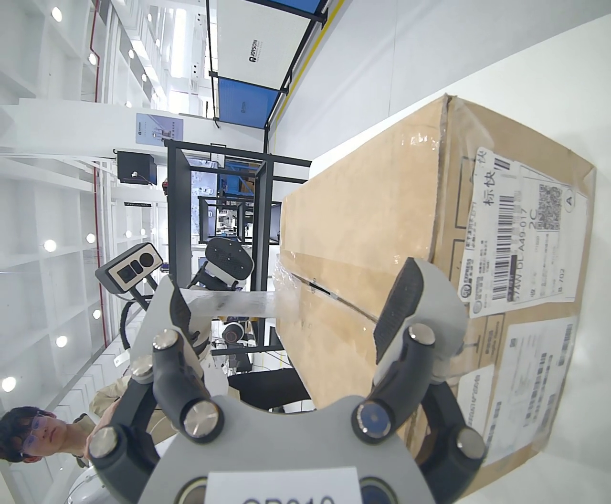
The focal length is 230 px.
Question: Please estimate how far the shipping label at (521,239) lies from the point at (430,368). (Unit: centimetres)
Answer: 10.8

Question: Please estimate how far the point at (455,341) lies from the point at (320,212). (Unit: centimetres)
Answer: 16.4

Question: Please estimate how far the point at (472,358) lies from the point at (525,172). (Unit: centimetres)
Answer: 10.7

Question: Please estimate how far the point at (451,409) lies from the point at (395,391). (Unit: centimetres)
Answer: 2.4

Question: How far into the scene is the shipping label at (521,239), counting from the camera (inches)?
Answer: 4.8

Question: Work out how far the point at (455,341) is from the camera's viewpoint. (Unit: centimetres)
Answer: 7.6

